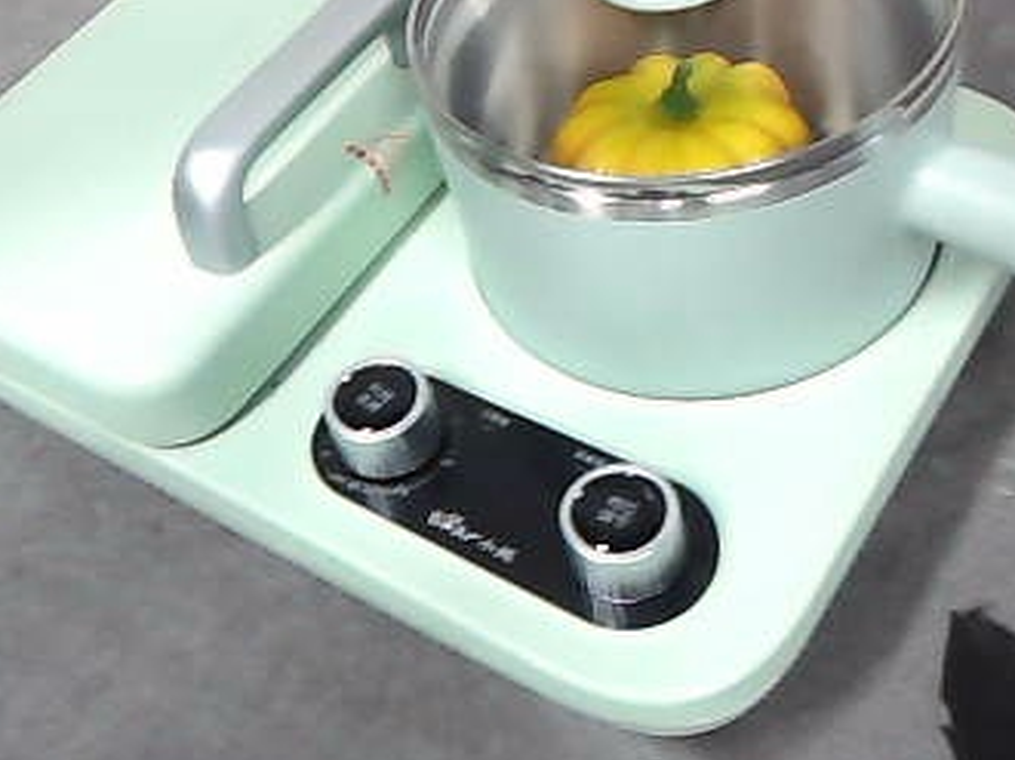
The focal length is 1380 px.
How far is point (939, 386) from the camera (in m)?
0.41
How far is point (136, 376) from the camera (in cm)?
43.0
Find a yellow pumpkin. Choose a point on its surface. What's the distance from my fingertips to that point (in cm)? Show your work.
Where the fingertips would meet: pixel (475, 664), depth ≈ 12.3 cm
Yellow pumpkin: pixel (668, 118), depth ≈ 42.4 cm
Ahead = object depth - fingertip depth = 42.4 - 12.3 = 30.1 cm
Right of the fingertips ≈ 6.2 cm
Down from the fingertips ≈ -9.5 cm
Total distance = sqrt(ahead^2 + right^2 + down^2) = sqrt(30.1^2 + 6.2^2 + (-9.5)^2) = 32.2 cm
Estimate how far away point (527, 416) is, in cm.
42.9
